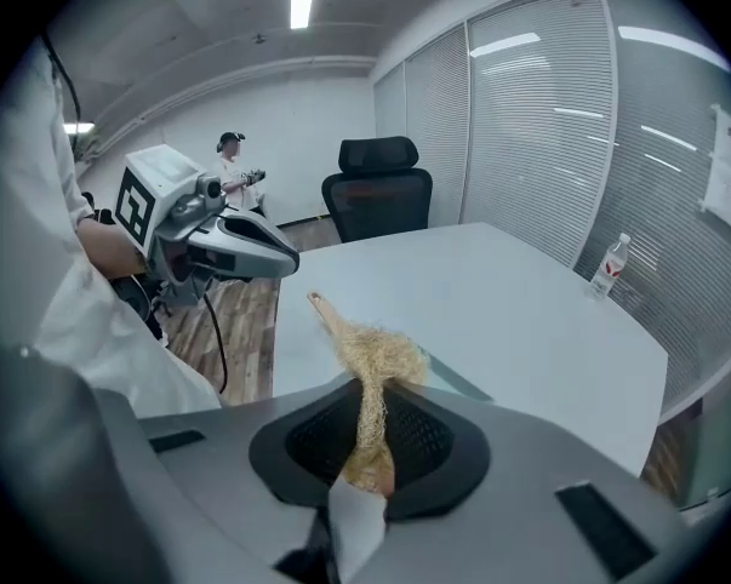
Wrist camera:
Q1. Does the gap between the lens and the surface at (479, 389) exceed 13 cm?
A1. Yes.

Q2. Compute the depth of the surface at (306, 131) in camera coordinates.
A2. 219.7 cm.

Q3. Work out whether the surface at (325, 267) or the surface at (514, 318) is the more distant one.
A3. The surface at (325, 267).

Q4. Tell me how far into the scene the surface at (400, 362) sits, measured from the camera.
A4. 11.1 cm.

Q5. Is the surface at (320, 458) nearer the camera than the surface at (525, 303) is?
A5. Yes.

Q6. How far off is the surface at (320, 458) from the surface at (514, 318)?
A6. 42.0 cm.

